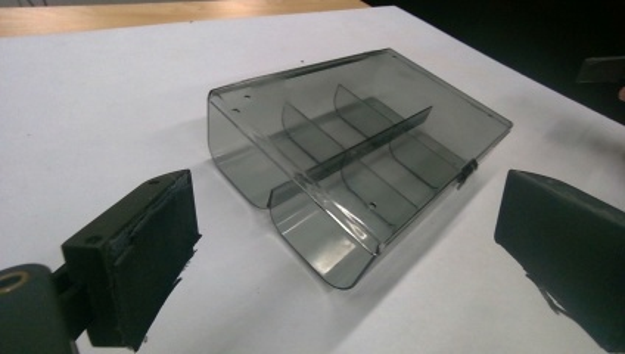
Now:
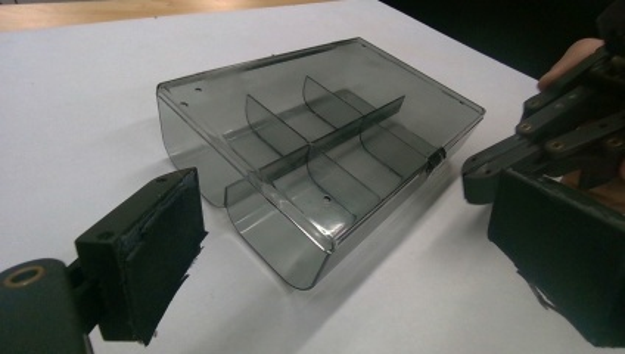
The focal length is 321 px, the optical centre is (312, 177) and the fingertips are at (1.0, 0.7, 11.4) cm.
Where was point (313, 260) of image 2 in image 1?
[357, 261]
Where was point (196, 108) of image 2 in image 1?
[246, 114]
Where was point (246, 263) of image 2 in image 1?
[287, 262]
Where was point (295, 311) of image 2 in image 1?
[333, 310]
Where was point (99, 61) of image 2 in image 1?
[143, 63]
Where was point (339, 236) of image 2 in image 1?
[385, 239]
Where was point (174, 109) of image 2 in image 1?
[226, 115]
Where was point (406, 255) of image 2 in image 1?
[435, 261]
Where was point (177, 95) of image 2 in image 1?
[228, 101]
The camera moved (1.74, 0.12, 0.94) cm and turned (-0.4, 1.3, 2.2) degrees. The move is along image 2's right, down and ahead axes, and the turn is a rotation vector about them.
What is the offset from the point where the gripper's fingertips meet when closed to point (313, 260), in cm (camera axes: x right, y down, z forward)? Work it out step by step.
In image 1: (357, 261)
Lens distortion: small
Without the rotation = (357, 261) rotated by (0.4, -1.3, -2.2) degrees = (353, 257)
Shift in x = 353 - 313 = 40 px
Pixels from centre = 353 - 312 = 41 px
Depth = (focal length * move right - pixels from centre * move ahead) / shift = (321 * 1.74 - 41 * 0.94) / 40 = (558.54 - 38.54) / 40 = 520 / 40 = 13.0 cm
Right of the camera = (x - centre x) * depth / focal length = (313 - 312) * 13.0 / 321 = 0.0 cm
Down from the camera = (y - centre y) * depth / focal length = (260 - 177) * 13.0 / 321 = 3.4 cm
From the fingertips = (right, down, depth) - fingertips = (0.0, 3.4, 13.0) - (1.0, 0.7, 11.4) = (-1.0, 2.7, 1.6) cm
If I closed now, would that point be between the fingertips? no
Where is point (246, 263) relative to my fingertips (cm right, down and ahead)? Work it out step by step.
In image 1: (287, 262)
Lens distortion: small
Without the rotation = (287, 262) rotated by (0.4, -1.3, -2.2) degrees = (283, 261)
Shift in x = 283 - 246 = 37 px
Pixels from centre = 283 - 312 = -29 px
Depth = (focal length * move right - pixels from centre * move ahead) / shift = (321 * 1.74 - (-29) * 0.94) / 37 = (558.54 - (-27.26)) / 37 = 585.8 / 37 = 15.8 cm
Right of the camera = (x - centre x) * depth / focal length = (246 - 312) * 15.8 / 321 = -3.2 cm
Down from the camera = (y - centre y) * depth / focal length = (263 - 177) * 15.8 / 321 = 4.2 cm
From the fingertips = (right, down, depth) - fingertips = (-3.2, 4.2, 15.8) - (1.0, 0.7, 11.4) = (-4.2, 3.5, 4.4) cm
If I closed now, would that point be between the fingertips? no
